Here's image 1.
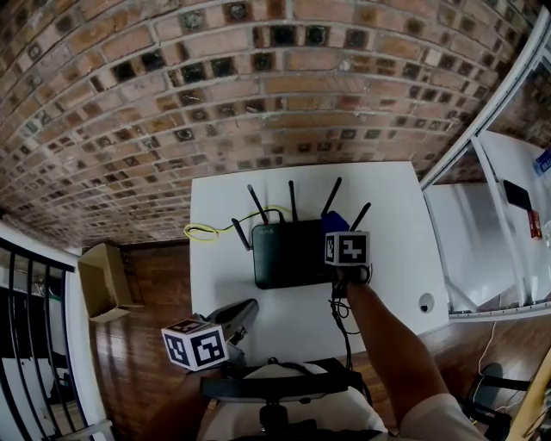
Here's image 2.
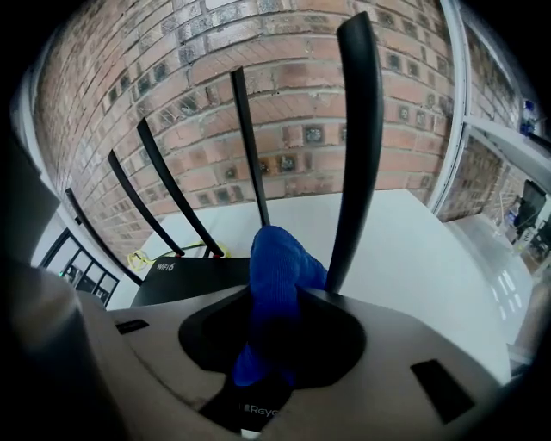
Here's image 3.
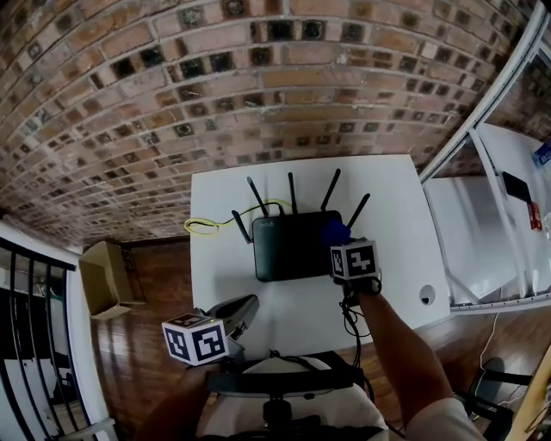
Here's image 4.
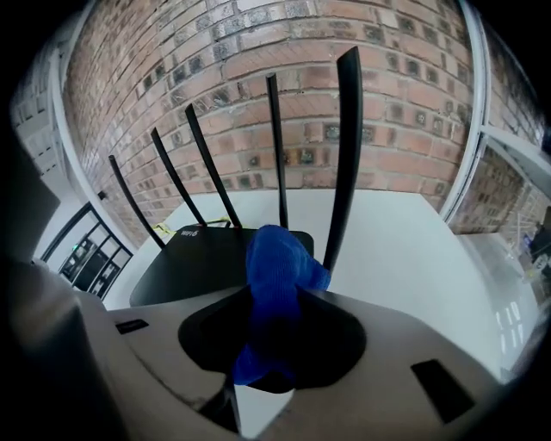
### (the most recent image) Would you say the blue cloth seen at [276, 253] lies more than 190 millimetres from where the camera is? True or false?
False

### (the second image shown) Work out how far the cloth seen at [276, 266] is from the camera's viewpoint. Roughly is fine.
Roughly 94 millimetres

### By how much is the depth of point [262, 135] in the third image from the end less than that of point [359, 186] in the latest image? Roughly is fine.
74 millimetres

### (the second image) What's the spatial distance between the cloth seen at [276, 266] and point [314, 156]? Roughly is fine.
Roughly 274 millimetres

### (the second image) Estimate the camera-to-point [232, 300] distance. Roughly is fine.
Roughly 74 millimetres

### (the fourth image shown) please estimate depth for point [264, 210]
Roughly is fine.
Roughly 322 millimetres

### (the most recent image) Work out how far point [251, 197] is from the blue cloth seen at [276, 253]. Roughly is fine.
Roughly 307 millimetres

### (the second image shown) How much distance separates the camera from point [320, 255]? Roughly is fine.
Roughly 209 millimetres

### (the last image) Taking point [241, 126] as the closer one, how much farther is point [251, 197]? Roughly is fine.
Roughly 93 millimetres

